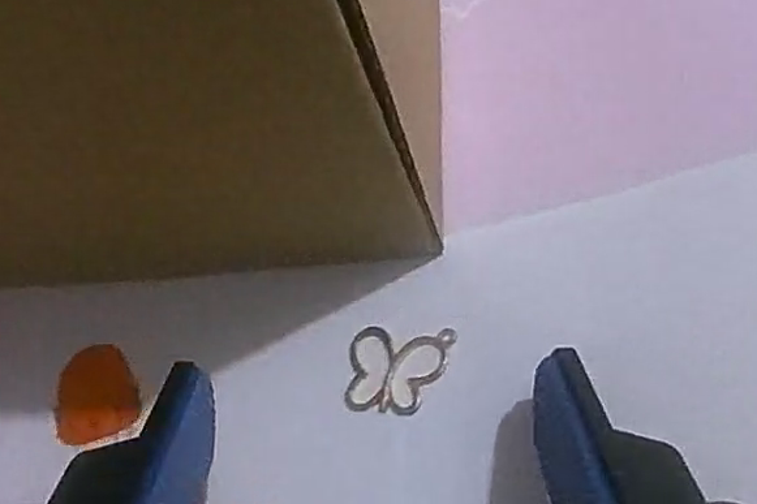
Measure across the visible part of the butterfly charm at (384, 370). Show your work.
True size ≈ 1.7 cm
Opposite edges: (350, 369), (444, 373)
Size in the image = √((444 - 350)² + (373 - 369)²) = 94 px
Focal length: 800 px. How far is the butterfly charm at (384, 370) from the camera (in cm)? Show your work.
Depth = focal length · true size / size in the image = 800 · 1.7 / 94 = 14.5 cm
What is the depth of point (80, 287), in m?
0.17
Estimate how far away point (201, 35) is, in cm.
10.1
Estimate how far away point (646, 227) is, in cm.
13.8
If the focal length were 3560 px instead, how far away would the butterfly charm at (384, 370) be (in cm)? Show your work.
Depth = focal length · true size / size in the image = 3560 · 1.7 / 94 = 64.4 cm
